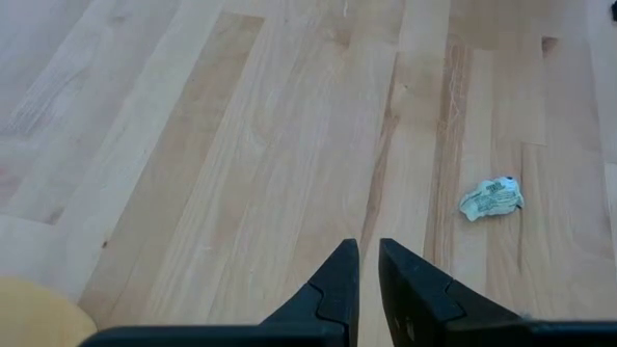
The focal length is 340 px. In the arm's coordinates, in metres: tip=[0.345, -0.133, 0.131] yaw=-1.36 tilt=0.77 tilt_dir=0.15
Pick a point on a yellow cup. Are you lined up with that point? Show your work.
Yellow cup: pixel (43, 324)
Where the gripper would land if lowered vertically: (339, 298)
Gap right in the image ≈ -0.159 m
Gap up in the image ≈ -0.019 m
Image right, in the arm's axes = (cos(yaw), sin(yaw)) = (cos(-1.36), sin(-1.36)) = (0.209, -0.978)
Image up, in the arm's axes = (-sin(yaw), cos(yaw)) = (0.978, 0.209)
Move = gap right × image right + gap up × image up = -0.159 × (0.209, -0.978) + (-0.019) × (0.978, 0.209) = (-0.052, 0.152) m
Target = tip + move = (0.345, -0.133) + (-0.052, 0.152) = (0.293, 0.019) m
Distance to move = √((-0.052)² + 0.152²) = 0.161 m
Lined up (within 0.02 m)? 0.161 ≥ 0.02, so no
